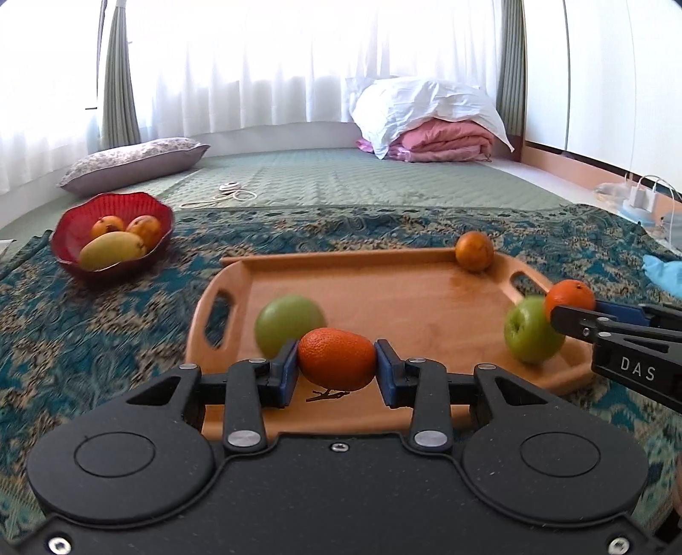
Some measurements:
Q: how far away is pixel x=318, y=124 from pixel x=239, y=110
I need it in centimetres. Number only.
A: 43
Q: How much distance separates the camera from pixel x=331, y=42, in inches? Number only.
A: 54
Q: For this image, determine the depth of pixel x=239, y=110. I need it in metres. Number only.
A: 1.49
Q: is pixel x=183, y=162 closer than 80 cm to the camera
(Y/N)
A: N
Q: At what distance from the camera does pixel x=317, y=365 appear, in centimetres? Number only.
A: 13
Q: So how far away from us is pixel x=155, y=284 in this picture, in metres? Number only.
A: 0.37
